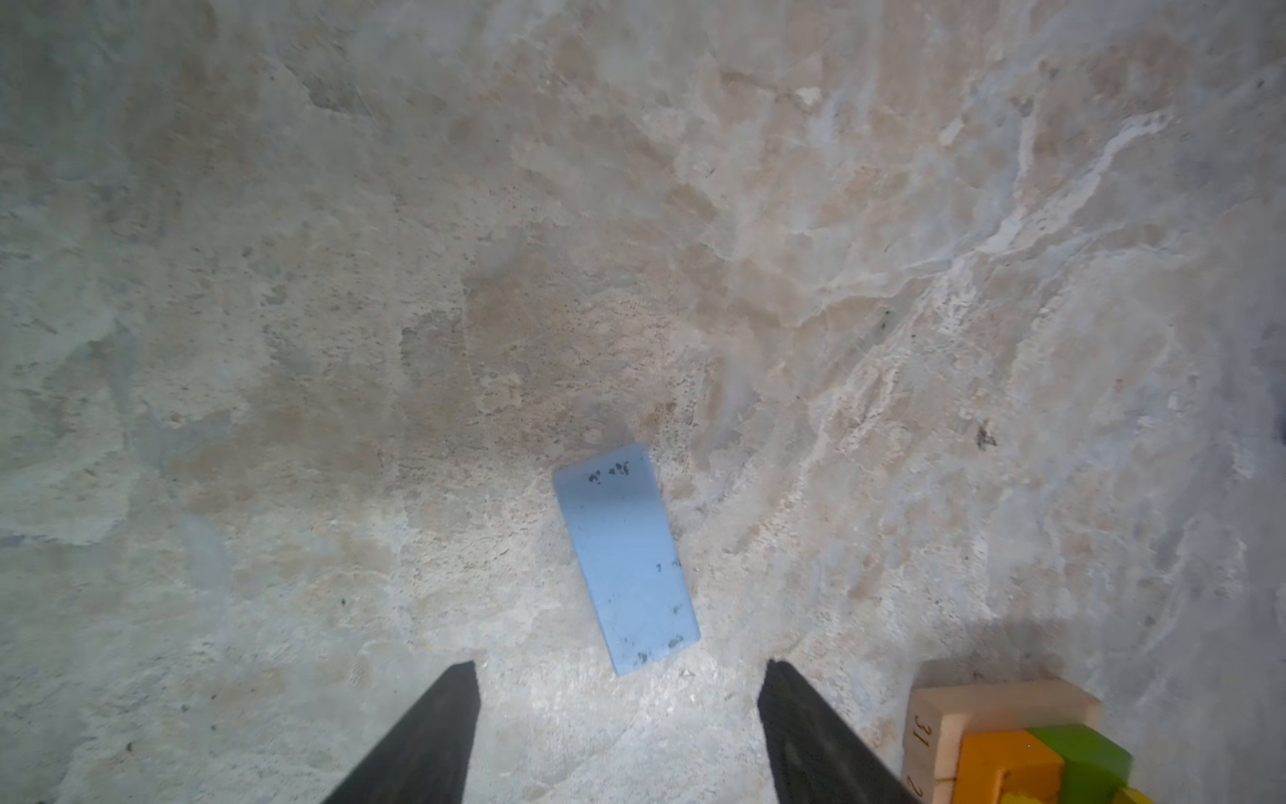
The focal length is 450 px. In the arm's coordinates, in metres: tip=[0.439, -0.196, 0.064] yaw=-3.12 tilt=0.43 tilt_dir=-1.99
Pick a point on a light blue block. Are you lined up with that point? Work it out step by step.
Light blue block: at (627, 557)
Where the gripper would land: (590, 601)
Gap right in the picture ≈ 0.011 m
Gap up in the picture ≈ 0.013 m
Picture right, in the arm's axes = (cos(yaw), sin(yaw)) = (cos(-3.12), sin(-3.12)) = (-1.000, -0.022)
Picture up, in the arm's axes = (-sin(yaw), cos(yaw)) = (0.022, -1.000)
Move = gap right * picture right + gap up * picture up = 0.011 * (-1.000, -0.022) + 0.013 * (0.022, -1.000) = (-0.011, -0.013) m
New position = tip + move = (0.439, -0.196) + (-0.011, -0.013) = (0.428, -0.209) m
Length of the move = sqrt((-0.011)^2 + (-0.013)^2) = 0.017 m
Lined up (within 0.02 m)? 0.017 < 0.02, so yes
